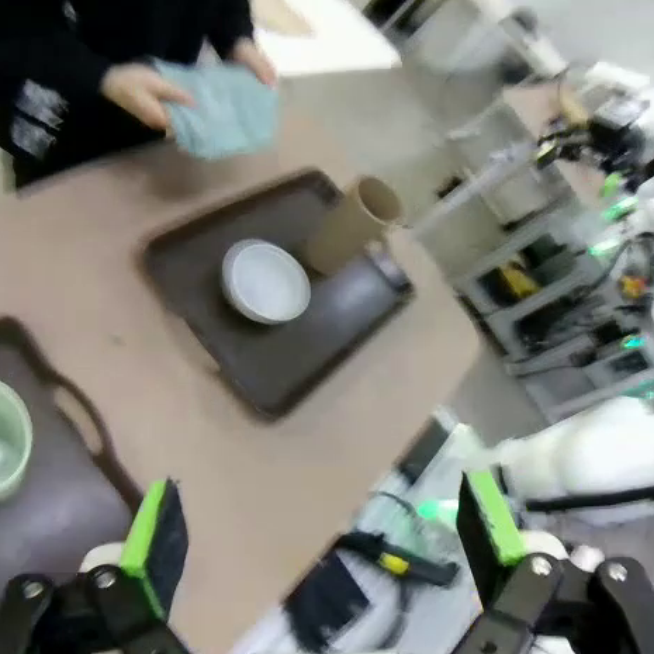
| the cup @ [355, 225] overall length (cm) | 17.0 |
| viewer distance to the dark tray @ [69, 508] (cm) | 45.6 |
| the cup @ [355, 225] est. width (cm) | 6.4 |
